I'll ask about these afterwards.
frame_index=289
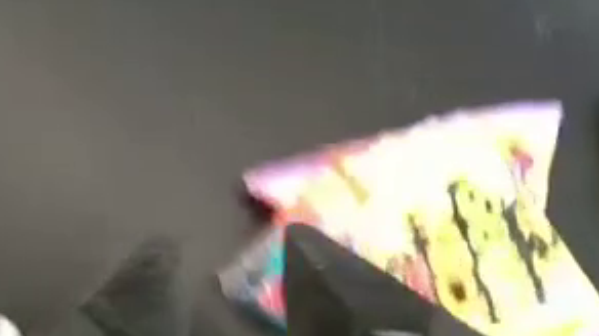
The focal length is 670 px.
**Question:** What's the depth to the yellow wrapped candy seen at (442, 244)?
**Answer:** The depth is 18.2 centimeters.

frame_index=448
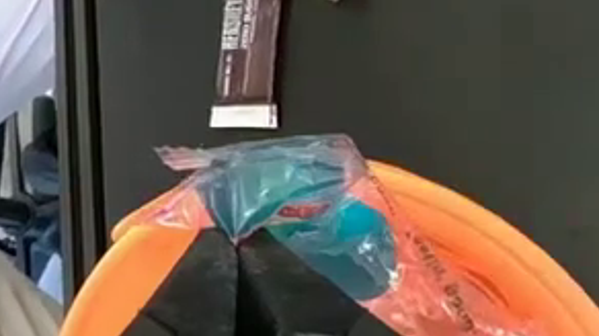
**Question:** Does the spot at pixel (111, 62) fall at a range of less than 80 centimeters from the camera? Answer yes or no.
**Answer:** yes

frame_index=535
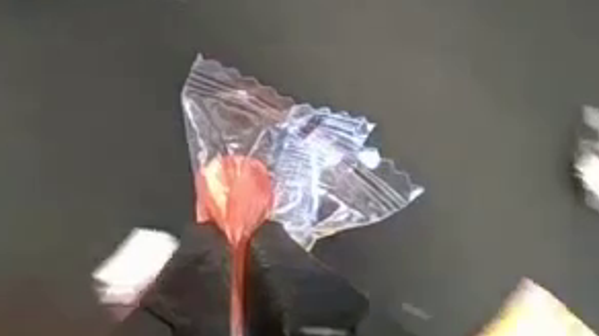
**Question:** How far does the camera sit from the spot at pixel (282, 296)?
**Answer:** It's roughly 7.9 centimeters from the lens.

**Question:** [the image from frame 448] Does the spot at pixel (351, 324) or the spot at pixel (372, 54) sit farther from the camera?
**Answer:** The more distant is the spot at pixel (372, 54).

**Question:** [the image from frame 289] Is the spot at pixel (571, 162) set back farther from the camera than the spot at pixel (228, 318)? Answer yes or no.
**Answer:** yes

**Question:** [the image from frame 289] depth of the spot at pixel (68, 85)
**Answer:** Roughly 17.6 centimeters.

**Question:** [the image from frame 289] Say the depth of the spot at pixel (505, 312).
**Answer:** Looks like 18.3 centimeters.

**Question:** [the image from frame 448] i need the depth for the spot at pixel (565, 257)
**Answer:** The depth is 26.2 centimeters.

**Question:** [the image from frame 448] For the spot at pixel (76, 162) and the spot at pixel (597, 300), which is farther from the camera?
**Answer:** The spot at pixel (76, 162) is further away.

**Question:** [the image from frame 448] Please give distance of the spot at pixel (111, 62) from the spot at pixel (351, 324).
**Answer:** 28.4 centimeters

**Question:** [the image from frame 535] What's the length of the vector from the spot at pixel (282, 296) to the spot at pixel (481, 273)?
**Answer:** Close to 17.9 centimeters.

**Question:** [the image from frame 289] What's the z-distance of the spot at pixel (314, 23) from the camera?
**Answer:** 20.1 centimeters, roughly.

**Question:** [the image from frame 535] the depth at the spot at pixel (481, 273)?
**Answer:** Roughly 24.5 centimeters from the viewpoint.

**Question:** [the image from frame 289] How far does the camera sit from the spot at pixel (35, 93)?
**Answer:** 17.3 centimeters or so.

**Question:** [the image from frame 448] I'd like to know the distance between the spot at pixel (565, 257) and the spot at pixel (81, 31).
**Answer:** Around 24.3 centimeters, point to point.

